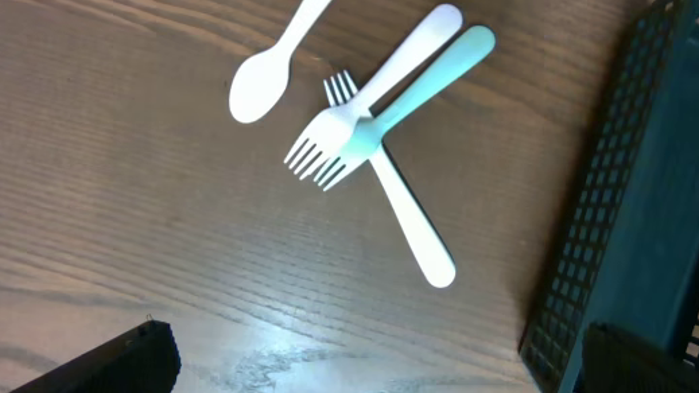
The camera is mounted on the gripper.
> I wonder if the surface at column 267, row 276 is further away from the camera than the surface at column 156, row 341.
yep
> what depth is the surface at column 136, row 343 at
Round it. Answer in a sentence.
The camera sees the surface at column 136, row 343 at a depth of 8 cm.
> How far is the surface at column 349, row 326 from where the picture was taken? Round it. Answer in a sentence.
In camera coordinates, the surface at column 349, row 326 has a depth of 30 cm.
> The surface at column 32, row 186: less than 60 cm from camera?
yep
